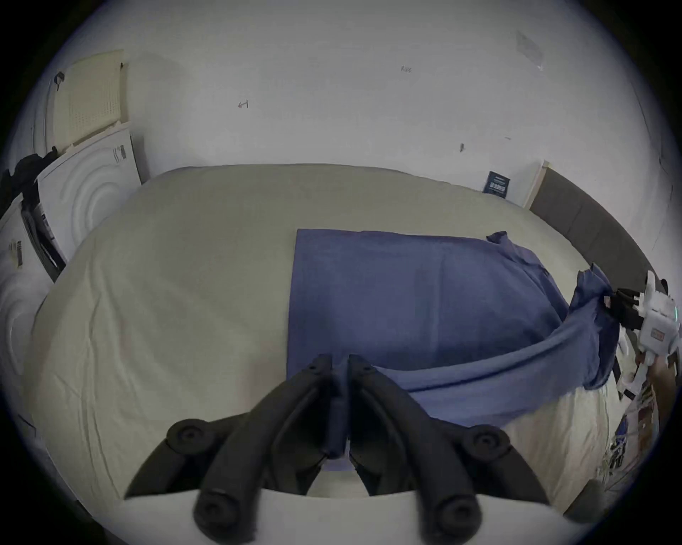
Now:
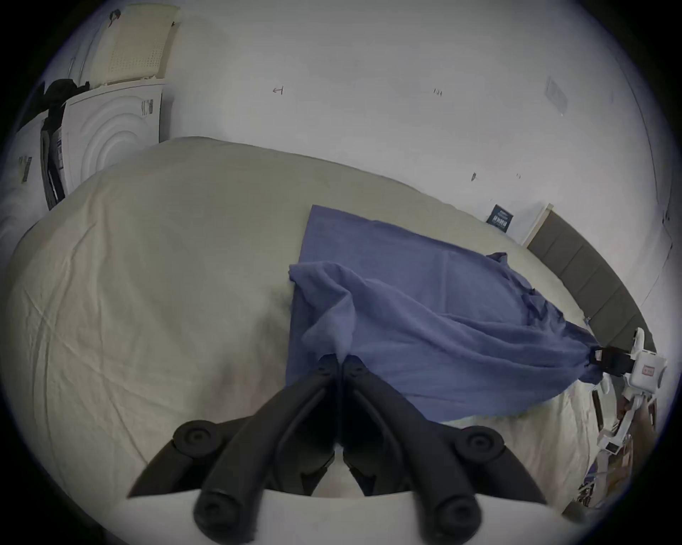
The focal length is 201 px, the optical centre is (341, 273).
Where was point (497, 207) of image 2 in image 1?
[491, 173]
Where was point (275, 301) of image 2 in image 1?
[276, 347]
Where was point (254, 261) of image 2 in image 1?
[250, 309]
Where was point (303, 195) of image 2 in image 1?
[287, 217]
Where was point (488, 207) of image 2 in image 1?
[483, 175]
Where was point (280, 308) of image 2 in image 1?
[281, 353]
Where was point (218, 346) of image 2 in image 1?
[236, 398]
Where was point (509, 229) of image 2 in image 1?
[508, 193]
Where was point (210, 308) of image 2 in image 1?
[222, 364]
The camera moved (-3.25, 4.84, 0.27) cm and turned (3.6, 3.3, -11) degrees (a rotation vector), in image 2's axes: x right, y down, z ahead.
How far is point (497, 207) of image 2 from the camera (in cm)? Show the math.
Match in image 1: (491, 173)
Lens distortion: too large to triangulate
Depth: about 87.1 cm
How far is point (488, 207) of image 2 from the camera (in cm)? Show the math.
Match in image 1: (483, 175)
Lens distortion: too large to triangulate
Depth: about 88.3 cm
